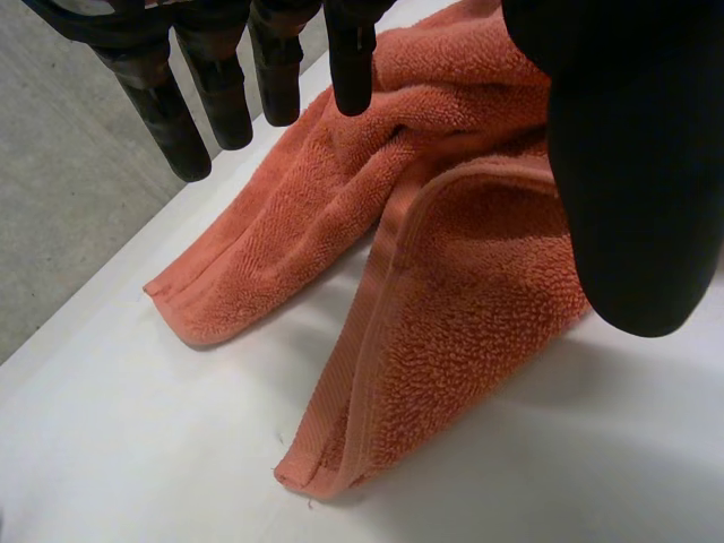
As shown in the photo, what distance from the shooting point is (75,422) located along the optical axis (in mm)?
290

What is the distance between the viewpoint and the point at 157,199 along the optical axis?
619 mm

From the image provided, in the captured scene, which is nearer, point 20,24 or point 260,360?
point 260,360

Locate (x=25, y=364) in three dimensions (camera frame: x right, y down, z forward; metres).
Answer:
(-0.346, 0.092, 0.451)

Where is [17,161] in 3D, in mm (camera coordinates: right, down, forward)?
(-406, -134, 517)

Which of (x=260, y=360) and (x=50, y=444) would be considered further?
(x=50, y=444)

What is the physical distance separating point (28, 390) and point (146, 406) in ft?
0.702

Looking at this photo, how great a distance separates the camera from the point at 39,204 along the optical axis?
53.4cm

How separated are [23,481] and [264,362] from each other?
0.177m

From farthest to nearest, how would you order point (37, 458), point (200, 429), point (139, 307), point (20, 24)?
point (20, 24) → point (139, 307) → point (37, 458) → point (200, 429)

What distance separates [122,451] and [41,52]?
0.518 m

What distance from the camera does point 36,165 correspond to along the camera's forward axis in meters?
0.528

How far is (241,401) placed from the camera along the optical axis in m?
0.228

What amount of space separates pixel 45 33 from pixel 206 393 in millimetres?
532

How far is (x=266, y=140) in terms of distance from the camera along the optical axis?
545 millimetres

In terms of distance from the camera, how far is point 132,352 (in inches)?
12.41

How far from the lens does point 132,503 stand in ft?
0.691

